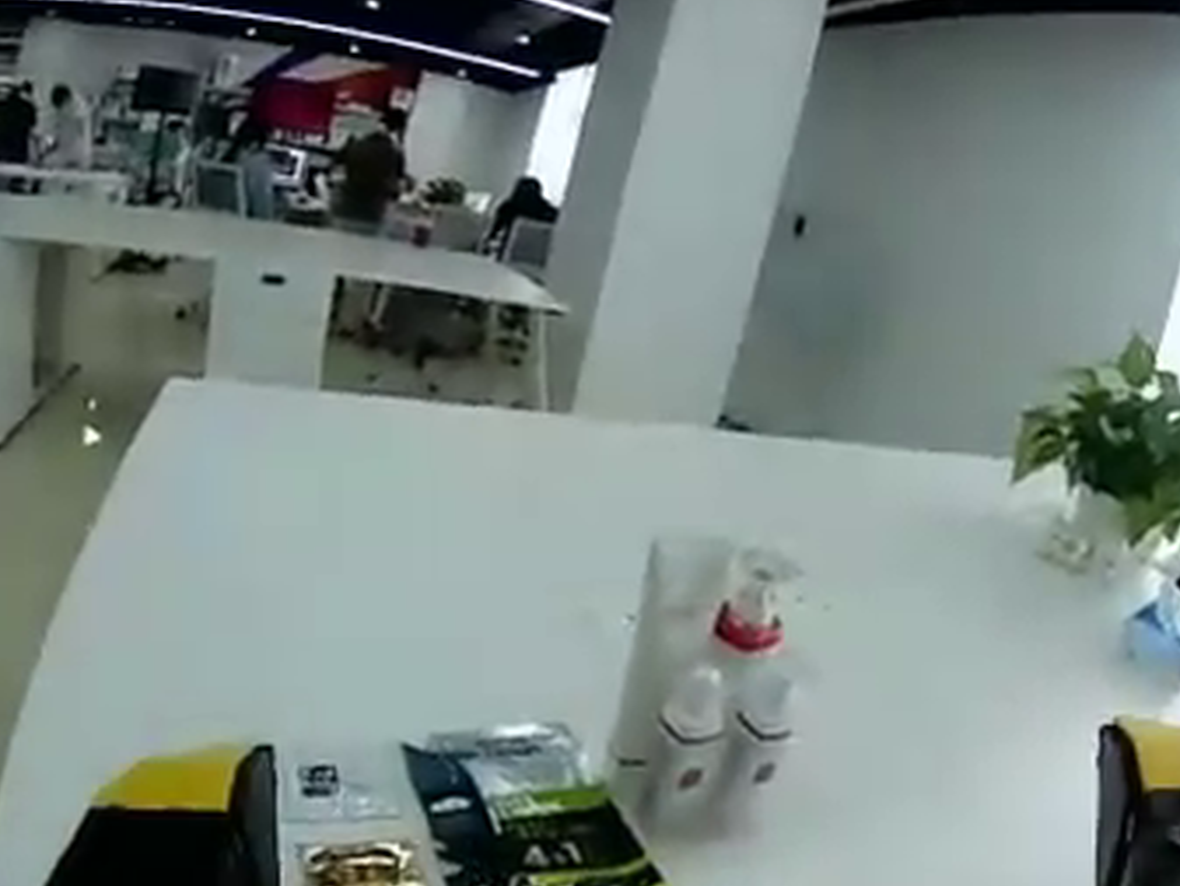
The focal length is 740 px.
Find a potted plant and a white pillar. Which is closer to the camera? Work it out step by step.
Potted plant: at (1139, 450), depth ≈ 96.3 cm
White pillar: at (719, 5), depth ≈ 257.8 cm
Comparison: 96.3 < 257.8
Closer: potted plant
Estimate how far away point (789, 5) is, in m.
2.697
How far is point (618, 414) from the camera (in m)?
3.018
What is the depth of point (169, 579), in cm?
47.1
